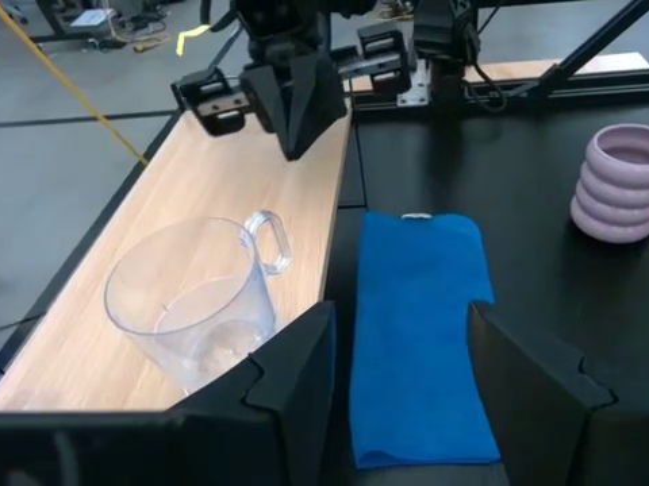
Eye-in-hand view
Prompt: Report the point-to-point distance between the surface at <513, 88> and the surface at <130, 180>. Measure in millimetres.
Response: around 2093 millimeters

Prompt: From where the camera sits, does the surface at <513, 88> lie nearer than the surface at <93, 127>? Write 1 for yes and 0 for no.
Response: 1

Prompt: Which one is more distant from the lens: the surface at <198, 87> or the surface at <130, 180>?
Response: the surface at <130, 180>

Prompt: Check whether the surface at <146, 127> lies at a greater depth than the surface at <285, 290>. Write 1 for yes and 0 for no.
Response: 1

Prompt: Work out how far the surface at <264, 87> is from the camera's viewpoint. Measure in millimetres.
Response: around 333 millimeters

